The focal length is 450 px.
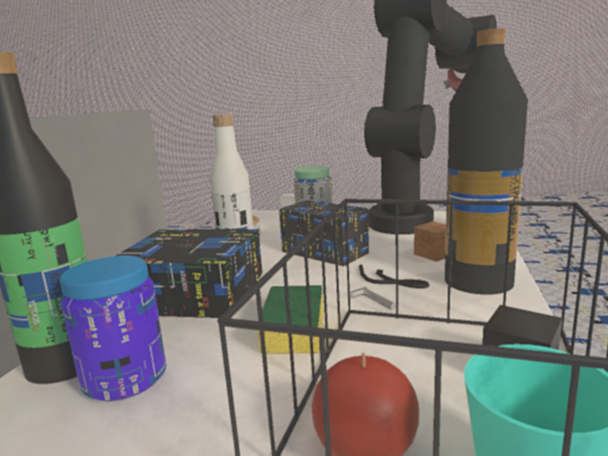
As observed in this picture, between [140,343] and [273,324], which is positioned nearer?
[273,324]

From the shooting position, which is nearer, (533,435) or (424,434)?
(533,435)

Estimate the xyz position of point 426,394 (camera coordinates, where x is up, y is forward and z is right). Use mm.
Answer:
(-143, 387, 105)

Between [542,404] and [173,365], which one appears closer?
[542,404]

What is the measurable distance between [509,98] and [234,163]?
388 millimetres

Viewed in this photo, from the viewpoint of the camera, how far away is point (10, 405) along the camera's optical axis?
1.348ft

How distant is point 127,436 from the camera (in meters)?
0.36

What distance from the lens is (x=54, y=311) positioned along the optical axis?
1.391 ft

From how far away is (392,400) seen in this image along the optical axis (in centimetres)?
29.2

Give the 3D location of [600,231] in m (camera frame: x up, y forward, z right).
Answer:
(-0.003, 0.342, 0.226)

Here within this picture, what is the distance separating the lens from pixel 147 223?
108.1cm

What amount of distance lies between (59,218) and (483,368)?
0.37m

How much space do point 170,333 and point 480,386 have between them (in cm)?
35.0

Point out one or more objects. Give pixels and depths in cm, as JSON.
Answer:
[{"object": "bottle", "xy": [27, 223], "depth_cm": 39.8}, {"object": "sponge", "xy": [297, 317], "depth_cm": 46.2}, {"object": "jar", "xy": [113, 327], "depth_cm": 38.3}]

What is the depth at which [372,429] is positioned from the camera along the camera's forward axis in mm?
284

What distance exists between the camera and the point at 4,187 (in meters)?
0.39

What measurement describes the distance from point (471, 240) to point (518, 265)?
14.7 cm

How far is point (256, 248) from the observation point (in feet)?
2.14
